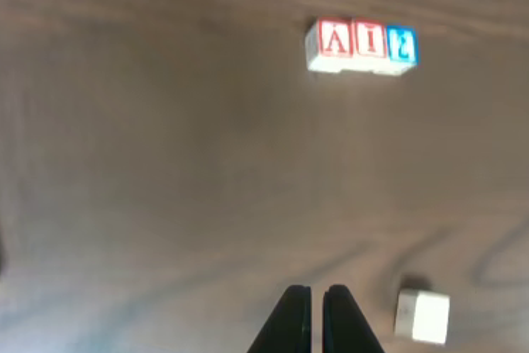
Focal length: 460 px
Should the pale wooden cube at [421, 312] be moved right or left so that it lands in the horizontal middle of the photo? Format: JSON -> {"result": "left"}
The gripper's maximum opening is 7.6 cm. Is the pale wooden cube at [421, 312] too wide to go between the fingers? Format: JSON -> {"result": false}
